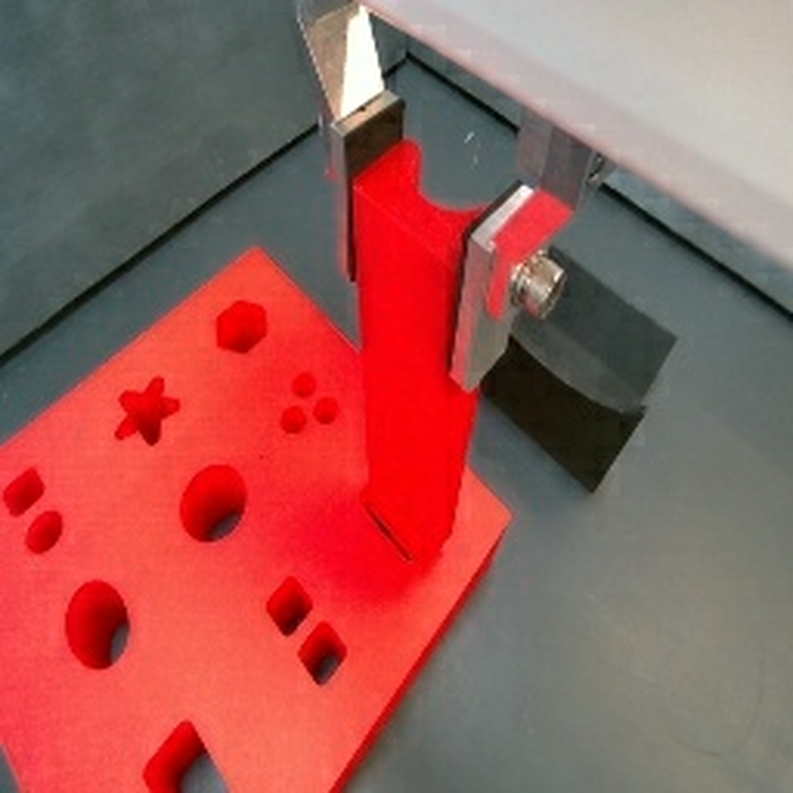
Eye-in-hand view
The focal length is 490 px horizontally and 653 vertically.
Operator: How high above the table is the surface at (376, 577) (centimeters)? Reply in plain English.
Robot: Its height is 4.8 cm.
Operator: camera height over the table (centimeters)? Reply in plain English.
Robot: It's 29.0 cm up.
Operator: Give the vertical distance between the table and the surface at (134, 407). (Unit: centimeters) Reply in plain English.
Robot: Its height is 3.9 cm.
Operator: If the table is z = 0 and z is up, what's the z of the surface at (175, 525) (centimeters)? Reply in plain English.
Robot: It's 4.8 cm up.
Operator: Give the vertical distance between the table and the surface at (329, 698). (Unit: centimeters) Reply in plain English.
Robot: Its height is 4.8 cm.
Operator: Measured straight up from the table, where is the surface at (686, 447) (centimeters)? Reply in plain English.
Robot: It's 0.0 cm up.
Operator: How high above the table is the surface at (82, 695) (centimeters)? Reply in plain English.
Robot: It's 4.8 cm up.
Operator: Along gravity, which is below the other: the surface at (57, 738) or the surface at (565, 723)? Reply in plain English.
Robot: It's the surface at (565, 723).
